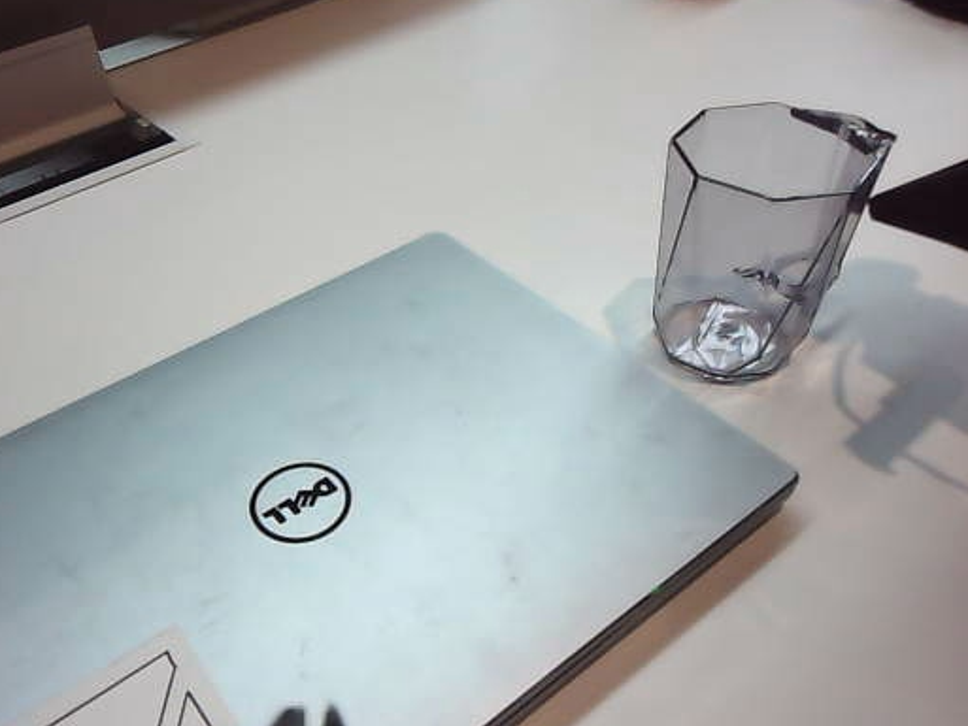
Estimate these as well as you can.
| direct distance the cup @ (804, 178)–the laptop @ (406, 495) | 224 mm. |
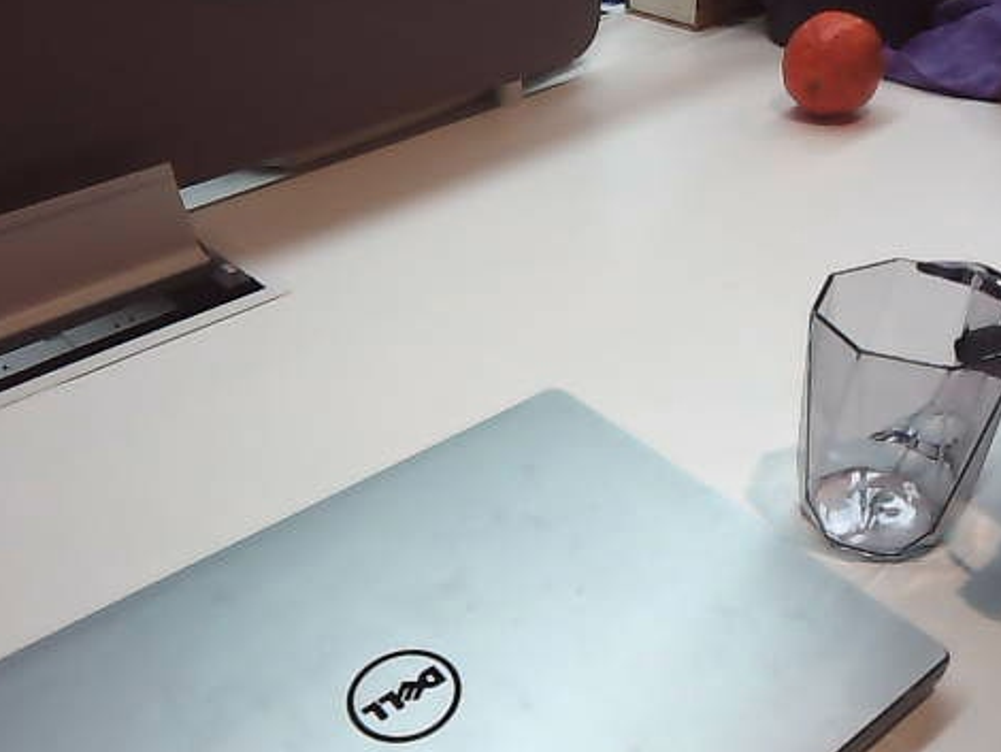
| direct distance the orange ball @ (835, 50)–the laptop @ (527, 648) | 594 mm. |
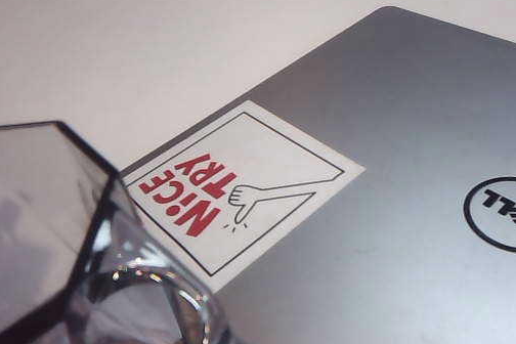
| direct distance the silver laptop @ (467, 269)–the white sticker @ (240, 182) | 109 mm. |
